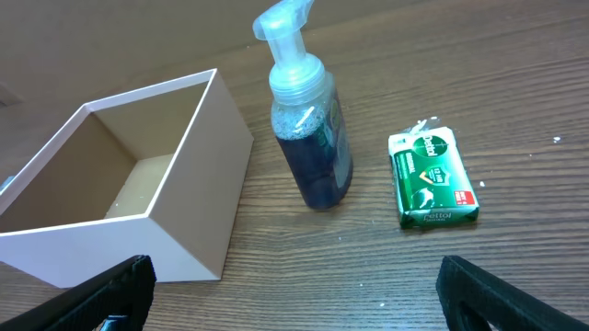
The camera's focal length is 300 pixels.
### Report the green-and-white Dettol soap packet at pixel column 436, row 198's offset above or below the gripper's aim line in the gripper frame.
4.5cm down

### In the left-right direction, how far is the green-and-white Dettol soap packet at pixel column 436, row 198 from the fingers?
10.8cm right

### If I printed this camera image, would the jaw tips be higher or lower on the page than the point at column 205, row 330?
Higher

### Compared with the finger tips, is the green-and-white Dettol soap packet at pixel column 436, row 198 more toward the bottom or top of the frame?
Top

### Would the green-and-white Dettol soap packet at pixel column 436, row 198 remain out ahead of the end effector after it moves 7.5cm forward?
Yes

